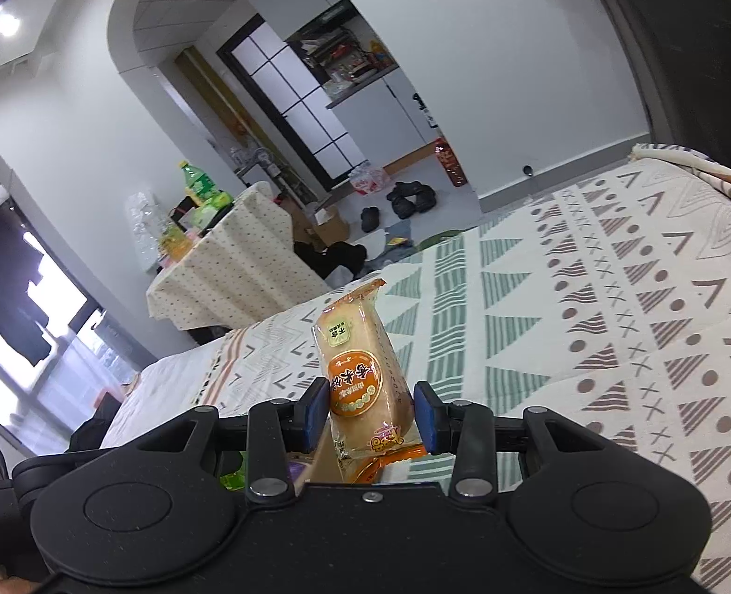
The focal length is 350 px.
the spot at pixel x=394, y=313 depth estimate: 538 mm
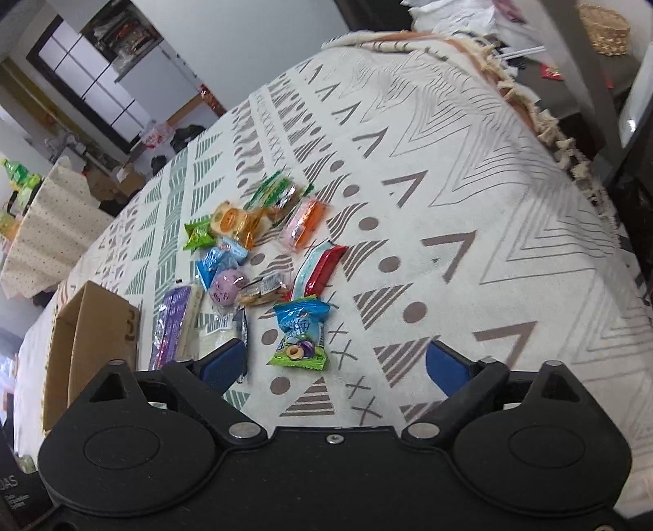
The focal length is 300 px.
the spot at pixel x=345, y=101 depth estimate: 357 mm
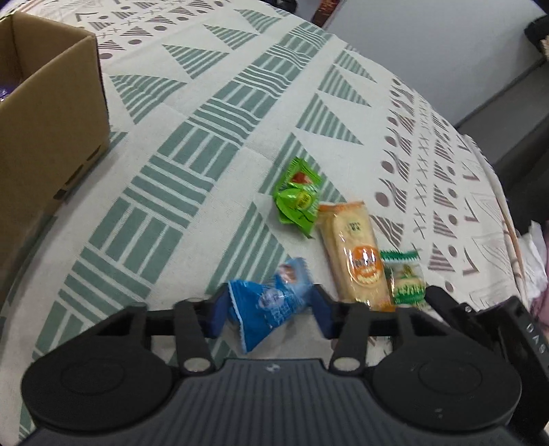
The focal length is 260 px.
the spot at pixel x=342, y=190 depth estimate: 209 mm
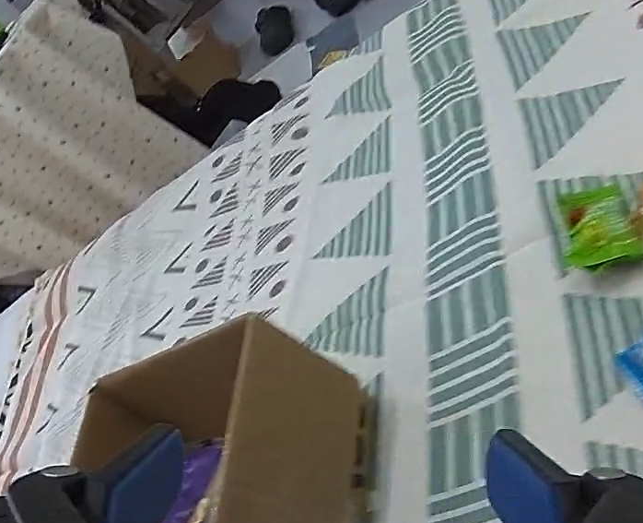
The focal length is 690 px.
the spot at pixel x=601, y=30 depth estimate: 394 mm
